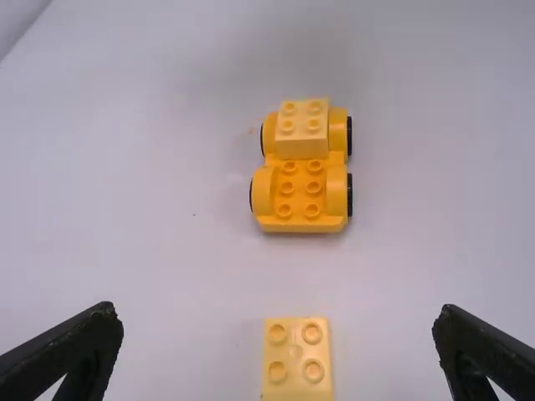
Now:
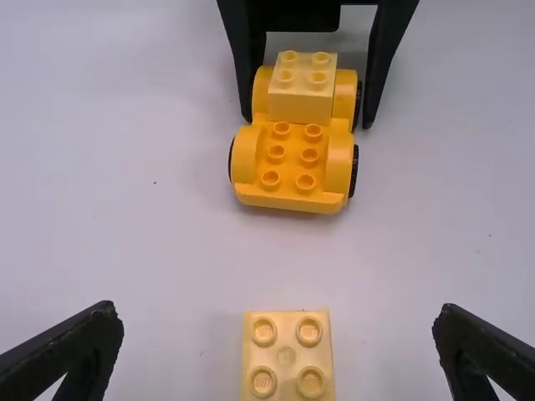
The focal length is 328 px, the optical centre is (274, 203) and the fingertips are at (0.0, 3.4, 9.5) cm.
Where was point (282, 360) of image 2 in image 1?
[291, 354]
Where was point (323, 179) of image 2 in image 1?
[325, 206]
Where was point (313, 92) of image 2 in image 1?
[310, 136]
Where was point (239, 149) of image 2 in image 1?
[257, 188]
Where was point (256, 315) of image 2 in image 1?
[271, 321]
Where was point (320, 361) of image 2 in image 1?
[320, 355]
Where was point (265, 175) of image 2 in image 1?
[280, 208]
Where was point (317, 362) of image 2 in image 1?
[318, 356]
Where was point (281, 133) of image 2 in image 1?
[289, 170]
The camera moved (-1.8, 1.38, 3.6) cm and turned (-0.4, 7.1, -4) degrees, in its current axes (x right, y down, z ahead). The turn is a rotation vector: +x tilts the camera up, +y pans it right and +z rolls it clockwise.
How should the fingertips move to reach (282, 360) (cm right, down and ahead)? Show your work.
Same point in image 1: (291, 354)
Lens distortion: small
With the camera's turn undone = (291, 354) rotated by (0.4, -7.1, 4) degrees = (240, 351)
Shift in x = 240 - 282 = -42 px
Pixels from centre = 240 - 274 = -34 px
Depth = (focal length × move right - pixels from centre × move ahead) / shift = (328 × (-1.8) - (-34) × 3.6) / (-42) = (-590.4 - (-122.4)) / (-42) = -468 / (-42) = 11.1 cm
Right of the camera = (x - centre x) × depth / focal length = (282 - 274) × 11.1 / 328 = 0.3 cm
Down from the camera = (y - centre y) × depth / focal length = (360 - 203) × 11.1 / 328 = 5.3 cm
From the fingertips = (right, down, depth) - fingertips = (0.3, 5.3, 11.1) - (0.0, 3.4, 9.5) = (0.3, 1.9, 1.6) cm
Between the fingers? no
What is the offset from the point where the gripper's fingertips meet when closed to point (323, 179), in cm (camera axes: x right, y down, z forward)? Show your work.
Same point in image 1: (325, 206)
Lens distortion: small
With the camera's turn undone = (325, 206) rotated by (0.4, -7.1, 4) degrees = (284, 206)
Shift in x = 284 - 323 = -39 px
Pixels from centre = 284 - 274 = 10 px
Depth = (focal length × move right - pixels from centre × move ahead) / shift = (328 × (-1.8) - 10 × 3.6) / (-39) = (-590.4 - 36) / (-39) = -626.4 / (-39) = 16.1 cm
Right of the camera = (x - centre x) × depth / focal length = (323 - 274) × 16.1 / 328 = 2.4 cm
Down from the camera = (y - centre y) × depth / focal length = (179 - 203) × 16.1 / 328 = -1.2 cm
From the fingertips = (right, down, depth) - fingertips = (2.4, -1.2, 16.1) - (0.0, 3.4, 9.5) = (2.4, -4.6, 6.6) cm
Between the fingers? no
